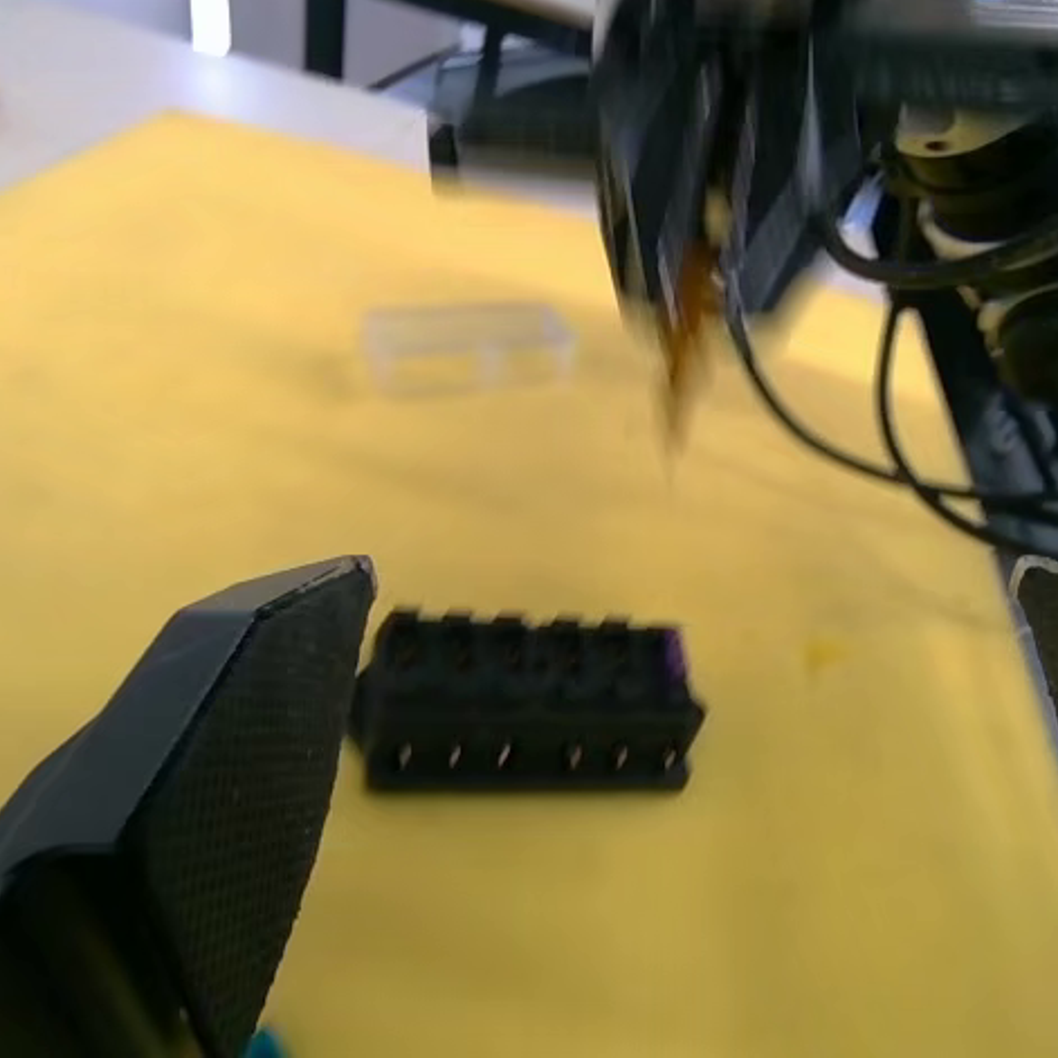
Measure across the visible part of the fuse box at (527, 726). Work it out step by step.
Real span ~ 4.6 cm
Edge pixels: (527, 618), (527, 791)
Span in the image = 791 - 618 = 173 px
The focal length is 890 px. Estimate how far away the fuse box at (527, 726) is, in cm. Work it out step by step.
Distance from the camera = focal length * real span / span in the image = 890 * 4.6 / 173 = 23.7 cm
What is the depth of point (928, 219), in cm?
30.7
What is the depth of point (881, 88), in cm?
14.5
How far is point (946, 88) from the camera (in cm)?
15.9
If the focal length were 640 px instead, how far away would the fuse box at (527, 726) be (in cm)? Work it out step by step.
Distance from the camera = focal length * real span / span in the image = 640 * 4.6 / 173 = 17.0 cm
